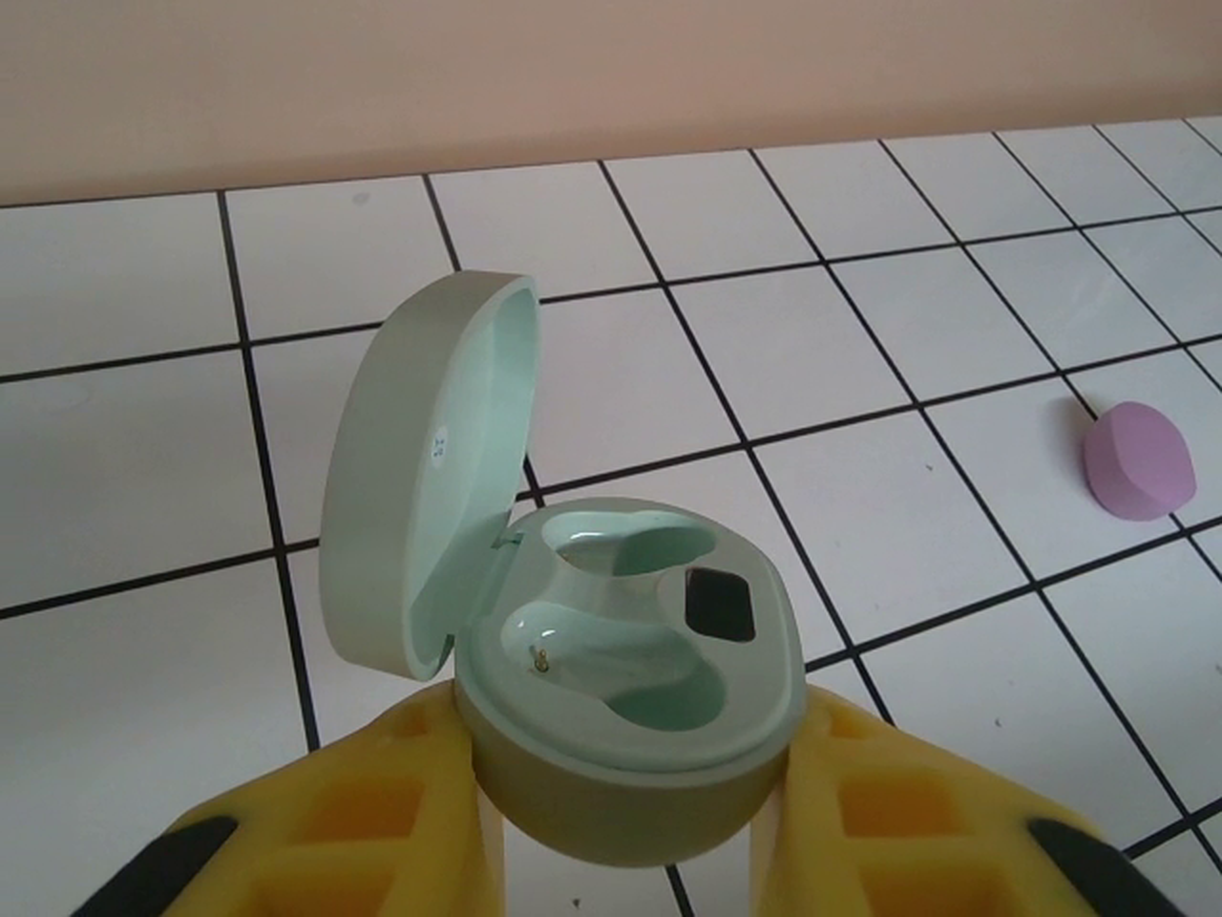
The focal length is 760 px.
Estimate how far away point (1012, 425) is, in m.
0.381
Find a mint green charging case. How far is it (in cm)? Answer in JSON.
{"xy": [625, 631], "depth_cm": 8.7}
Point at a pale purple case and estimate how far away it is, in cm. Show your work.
Location: (1135, 453)
Edge pixels: (1118, 405), (1155, 517)
Apparent size = √((1155 - 1118)² + (517 - 405)²) = 118 px
True size ≈ 5.7 cm
Depth = focal length · true size / apparent size = 760 · 5.7 / 118 = 36.7 cm
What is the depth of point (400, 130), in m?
0.381
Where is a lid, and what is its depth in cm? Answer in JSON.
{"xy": [434, 425], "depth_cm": 7.7}
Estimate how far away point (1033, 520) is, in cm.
35.0
